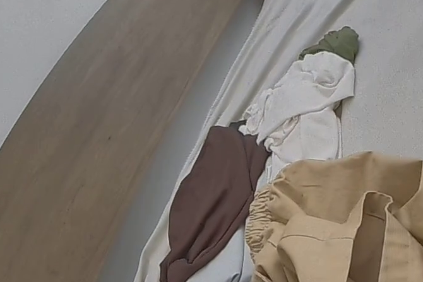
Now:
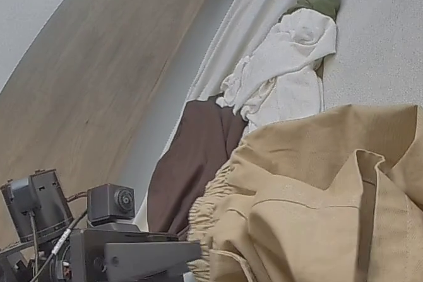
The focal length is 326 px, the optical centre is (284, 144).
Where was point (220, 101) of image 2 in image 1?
[243, 129]
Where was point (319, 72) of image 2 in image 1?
[337, 113]
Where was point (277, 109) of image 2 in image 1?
[300, 145]
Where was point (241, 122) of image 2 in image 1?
[264, 152]
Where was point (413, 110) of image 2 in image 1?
[419, 164]
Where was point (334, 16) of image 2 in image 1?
[352, 60]
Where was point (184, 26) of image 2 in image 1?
[206, 49]
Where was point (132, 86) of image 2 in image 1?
[155, 105]
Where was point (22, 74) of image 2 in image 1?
[49, 87]
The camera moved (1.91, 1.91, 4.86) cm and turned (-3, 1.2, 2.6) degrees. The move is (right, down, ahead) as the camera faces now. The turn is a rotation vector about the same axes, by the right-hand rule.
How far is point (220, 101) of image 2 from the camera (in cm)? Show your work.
In image 1: (243, 129)
Lens distortion: small
With the camera's turn undone = (243, 129) rotated by (3, -1.2, -2.6) degrees = (235, 114)
Shift in x = 235 - 220 = 15 px
Pixels from centre = 235 - 284 = -49 px
Depth = (focal length × move right - pixels from centre × move ahead) / shift = (326 × 1.91 - (-49) × 4.86) / 15 = (622.66 - (-238.14)) / 15 = 860.8 / 15 = 57.4 cm
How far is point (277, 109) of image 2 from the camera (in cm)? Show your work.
In image 1: (300, 145)
Lens distortion: small
With the camera's turn undone = (300, 145) rotated by (3, -1.2, -2.6) degrees = (293, 127)
Shift in y = 127 - 109 = 18 px
Pixels from centre = 127 - 144 = -17 px
Depth = (focal length × move down - pixels from centre × move ahead) / shift = (326 × 1.91 - (-17) × 4.86) / 18 = (622.66 - (-82.62)) / 18 = 705.28 / 18 = 39.2 cm
